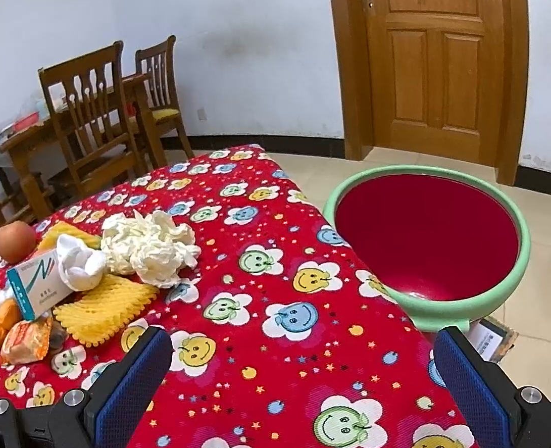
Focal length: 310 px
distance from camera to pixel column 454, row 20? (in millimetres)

1178

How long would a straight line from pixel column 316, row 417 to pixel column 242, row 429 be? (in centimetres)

4.3

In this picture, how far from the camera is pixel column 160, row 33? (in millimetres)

1972

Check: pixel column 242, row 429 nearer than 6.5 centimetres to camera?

no

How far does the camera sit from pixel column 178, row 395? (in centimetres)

17.3

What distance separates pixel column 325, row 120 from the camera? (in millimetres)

1753

